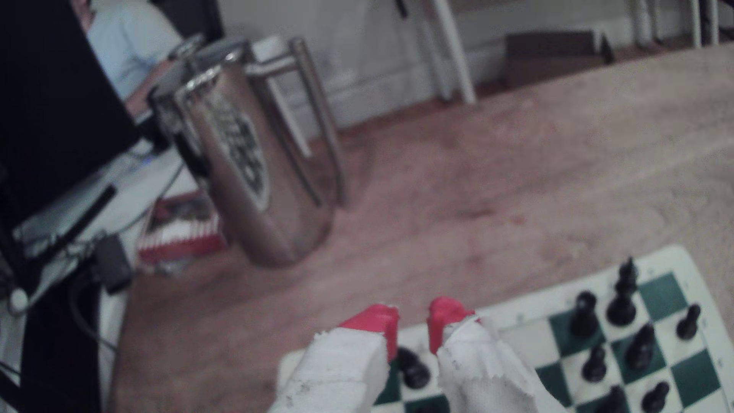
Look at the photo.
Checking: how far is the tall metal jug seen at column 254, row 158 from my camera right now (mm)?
It's about 376 millimeters away.

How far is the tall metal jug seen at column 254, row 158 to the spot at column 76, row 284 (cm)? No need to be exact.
roughly 38 centimeters

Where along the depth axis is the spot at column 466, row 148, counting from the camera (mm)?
488 millimeters.

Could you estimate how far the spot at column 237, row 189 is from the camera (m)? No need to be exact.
It's roughly 0.38 meters from the lens.

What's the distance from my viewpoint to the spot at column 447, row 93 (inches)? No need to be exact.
The depth is 55 inches.

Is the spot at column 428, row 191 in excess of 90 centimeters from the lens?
No.

